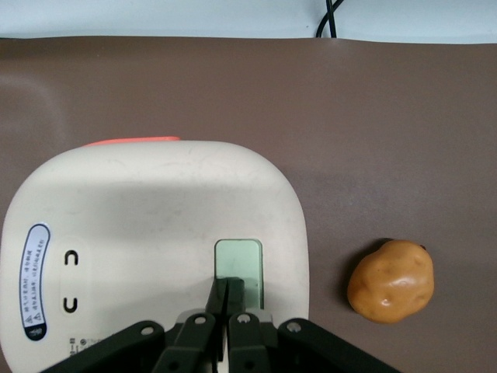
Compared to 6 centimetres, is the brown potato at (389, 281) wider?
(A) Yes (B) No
(A) Yes

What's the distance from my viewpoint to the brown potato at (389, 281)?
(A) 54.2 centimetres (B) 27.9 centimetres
(B) 27.9 centimetres

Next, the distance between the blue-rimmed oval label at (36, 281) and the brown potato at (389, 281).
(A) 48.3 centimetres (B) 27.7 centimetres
(B) 27.7 centimetres

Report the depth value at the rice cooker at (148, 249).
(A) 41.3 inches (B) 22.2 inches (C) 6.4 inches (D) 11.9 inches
(C) 6.4 inches

